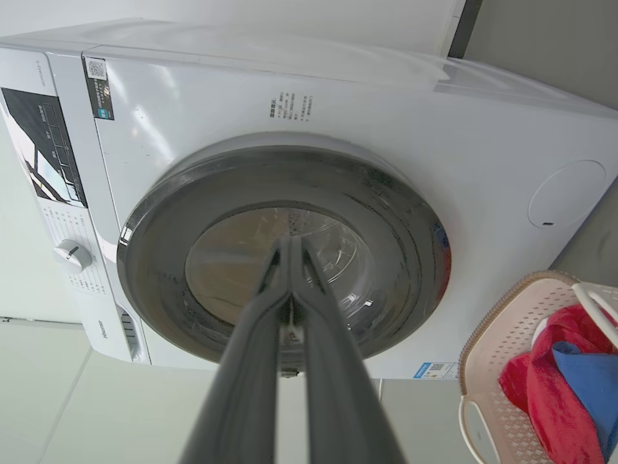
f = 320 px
I want to know how far the surface at <30, 264> is from the camera. Give it in millimeters.

1092

How far back from the lens is the surface at <400, 363> in millimeters?

699

What's the depth to the surface at <51, 425> in millimeters?

955

For this image, determine the depth of the surface at <411, 132>. Give it in millimeters.

387

How far is the surface at <94, 110> from me, looking through this camera in millimeters?

338

